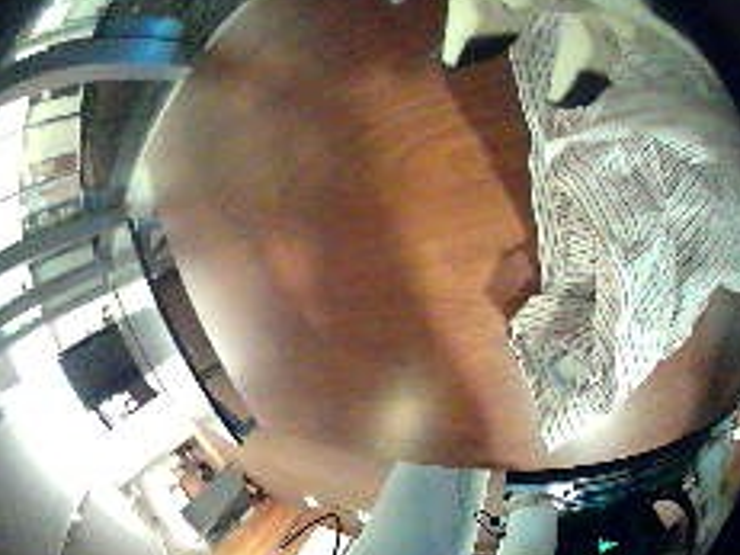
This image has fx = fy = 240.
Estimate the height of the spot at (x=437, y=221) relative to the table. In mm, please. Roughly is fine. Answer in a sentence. Measured up from the table, the spot at (x=437, y=221) is at 0 mm.
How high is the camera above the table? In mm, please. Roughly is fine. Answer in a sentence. The camera is 178 mm above the table.
